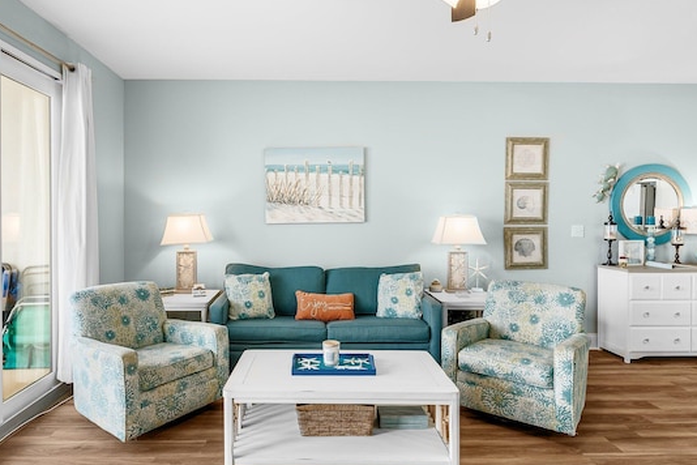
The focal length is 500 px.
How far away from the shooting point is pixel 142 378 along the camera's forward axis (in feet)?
8.83

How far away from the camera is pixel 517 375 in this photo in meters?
2.90

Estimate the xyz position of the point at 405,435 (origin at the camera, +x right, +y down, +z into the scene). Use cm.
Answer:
(29, 104, 258)

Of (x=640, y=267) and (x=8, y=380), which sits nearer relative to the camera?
(x=8, y=380)

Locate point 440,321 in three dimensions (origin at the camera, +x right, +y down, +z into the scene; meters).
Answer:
(0.67, 0.66, 3.70)

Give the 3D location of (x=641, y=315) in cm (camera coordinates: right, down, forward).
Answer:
(249, 71, 433)

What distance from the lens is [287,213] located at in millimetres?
4555

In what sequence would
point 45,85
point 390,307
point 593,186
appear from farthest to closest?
point 593,186 > point 390,307 > point 45,85

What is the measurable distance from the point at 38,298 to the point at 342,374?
7.13 ft

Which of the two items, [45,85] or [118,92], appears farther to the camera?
[118,92]

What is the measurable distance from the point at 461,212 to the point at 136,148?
9.92 feet

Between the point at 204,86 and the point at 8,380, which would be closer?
the point at 8,380

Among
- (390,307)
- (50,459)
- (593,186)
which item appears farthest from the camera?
(593,186)

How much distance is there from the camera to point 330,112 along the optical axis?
4.58m

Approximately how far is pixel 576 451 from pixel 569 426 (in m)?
0.13

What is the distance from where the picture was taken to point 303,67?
4.15 m

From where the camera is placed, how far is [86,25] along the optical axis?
324cm

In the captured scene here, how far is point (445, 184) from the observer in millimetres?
4673

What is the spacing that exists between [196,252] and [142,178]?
2.82 ft

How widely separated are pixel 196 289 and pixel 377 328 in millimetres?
1539

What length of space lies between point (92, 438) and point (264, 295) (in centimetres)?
153

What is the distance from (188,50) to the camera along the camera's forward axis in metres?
3.71

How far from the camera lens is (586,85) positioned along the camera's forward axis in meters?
4.72
